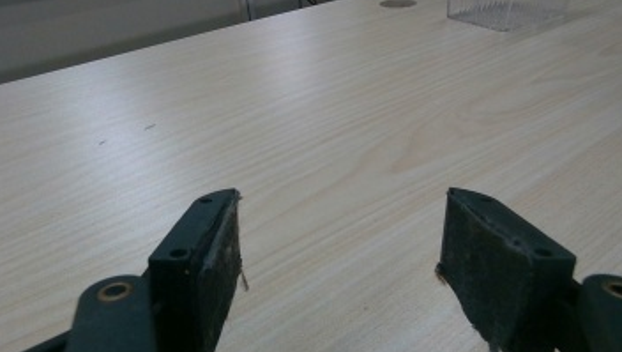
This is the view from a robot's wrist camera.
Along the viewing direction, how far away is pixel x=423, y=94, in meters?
0.285
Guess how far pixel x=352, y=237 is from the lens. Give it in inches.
6.8
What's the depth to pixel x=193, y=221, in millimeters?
83
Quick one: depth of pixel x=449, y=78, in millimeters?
305
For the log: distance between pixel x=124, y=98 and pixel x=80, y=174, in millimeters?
110
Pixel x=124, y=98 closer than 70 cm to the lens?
Yep.
